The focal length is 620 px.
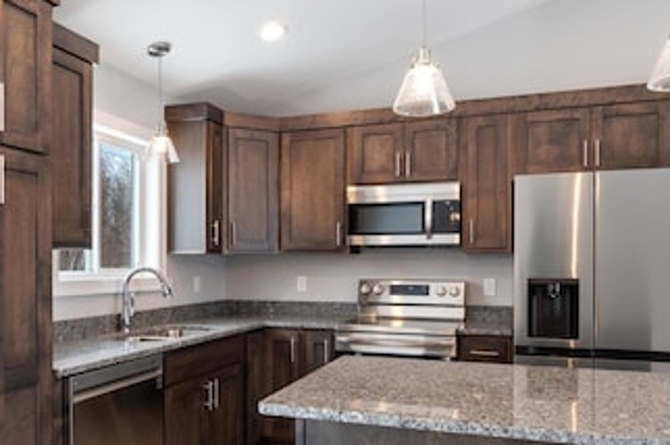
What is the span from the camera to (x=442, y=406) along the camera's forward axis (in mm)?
1663

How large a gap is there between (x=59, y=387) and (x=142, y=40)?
196 centimetres

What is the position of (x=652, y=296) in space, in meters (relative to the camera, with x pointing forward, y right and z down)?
(3.14, 1.60, 0.38)

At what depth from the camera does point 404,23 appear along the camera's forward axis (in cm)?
402

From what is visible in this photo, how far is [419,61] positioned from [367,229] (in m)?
2.17

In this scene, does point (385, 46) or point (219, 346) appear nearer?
point (219, 346)

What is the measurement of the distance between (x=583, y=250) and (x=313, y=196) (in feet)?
5.83

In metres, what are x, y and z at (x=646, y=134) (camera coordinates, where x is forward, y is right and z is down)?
(3.62, 1.77, -0.49)

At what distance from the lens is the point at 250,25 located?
3.52 m

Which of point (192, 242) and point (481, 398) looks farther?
point (192, 242)

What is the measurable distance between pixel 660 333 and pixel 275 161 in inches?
101

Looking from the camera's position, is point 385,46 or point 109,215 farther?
point 385,46

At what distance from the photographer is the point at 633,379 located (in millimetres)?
2093

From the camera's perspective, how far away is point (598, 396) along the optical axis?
1820 millimetres

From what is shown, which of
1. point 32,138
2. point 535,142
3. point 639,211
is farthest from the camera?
point 535,142

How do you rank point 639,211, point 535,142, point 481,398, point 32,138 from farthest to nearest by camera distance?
point 535,142 → point 639,211 → point 32,138 → point 481,398

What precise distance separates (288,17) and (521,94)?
65.1 inches

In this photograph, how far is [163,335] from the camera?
3.34 meters

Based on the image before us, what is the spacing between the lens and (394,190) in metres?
4.10

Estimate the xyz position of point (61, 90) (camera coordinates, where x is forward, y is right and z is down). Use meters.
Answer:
(2.59, -1.14, -0.54)

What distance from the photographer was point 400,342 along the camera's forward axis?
12.1ft

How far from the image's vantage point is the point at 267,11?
3.42 metres

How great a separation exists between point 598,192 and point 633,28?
1.42 meters
